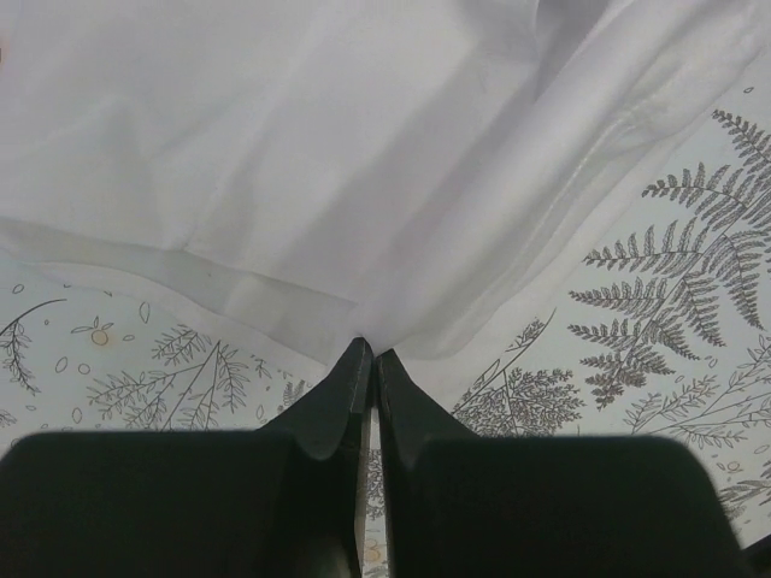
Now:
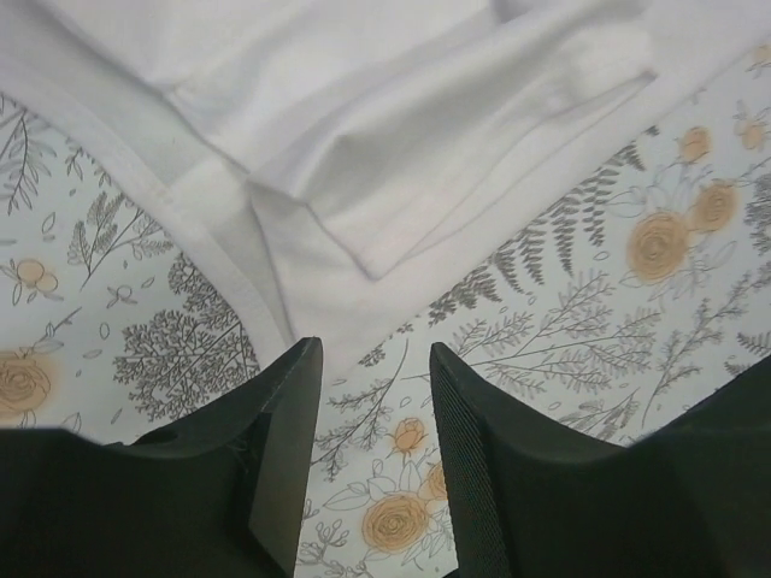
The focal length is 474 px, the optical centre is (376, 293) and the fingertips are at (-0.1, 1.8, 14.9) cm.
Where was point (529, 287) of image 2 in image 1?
[706, 351]
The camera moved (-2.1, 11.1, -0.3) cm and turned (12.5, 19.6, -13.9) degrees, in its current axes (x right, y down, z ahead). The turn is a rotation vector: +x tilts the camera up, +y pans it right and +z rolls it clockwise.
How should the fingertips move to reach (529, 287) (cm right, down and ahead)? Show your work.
Match in image 1: (706, 351)
Lens distortion: small
With the camera's turn undone = (706, 351) rotated by (-12.5, -19.6, 13.9) degrees = (487, 497)
Parallax in y = 497 - 287 = 210 px
Pixels from centre = 497 - 293 = 204 px
Depth = (focal length * move down - pixels from centre * move ahead) / parallax = (474 * 11.1 - 204 * (-0.3)) / 210 = (5261.4 - (-61.2)) / 210 = 5322.6 / 210 = 25.3 cm
Right of the camera = (x - centre x) * depth / focal length = (529 - 376) * 25.3 / 474 = 8.2 cm
Down from the camera = (y - centre y) * depth / focal length = (287 - 293) * 25.3 / 474 = -0.3 cm
From the fingertips = (right, down, depth) - fingertips = (8.2, -0.3, 25.3) - (-0.1, 1.8, 14.9) = (8.3, -2.1, 10.4) cm
Is that point where the fingertips would close? no
